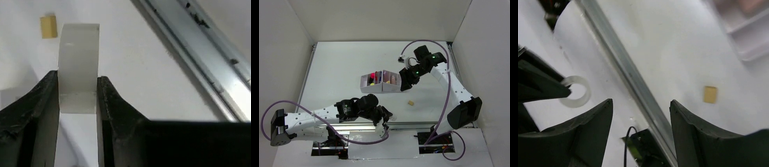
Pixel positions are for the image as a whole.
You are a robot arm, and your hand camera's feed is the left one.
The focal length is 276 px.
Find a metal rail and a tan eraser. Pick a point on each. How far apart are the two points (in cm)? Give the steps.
Metal rail: pixel (180, 5), depth: about 28.7 cm
Tan eraser: pixel (49, 26), depth: about 39.2 cm
Difference in the image plane: about 15.3 cm
Depth difference = 39.2 - 28.7 = 10.5 cm
Straight-line distance = sqrt(difference in the image plane^2 + depth difference^2) = sqrt(15.3^2 + 10.5^2) = 18.6 cm
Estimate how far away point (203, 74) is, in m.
0.28
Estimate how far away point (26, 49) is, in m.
0.45
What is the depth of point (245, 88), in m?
0.26
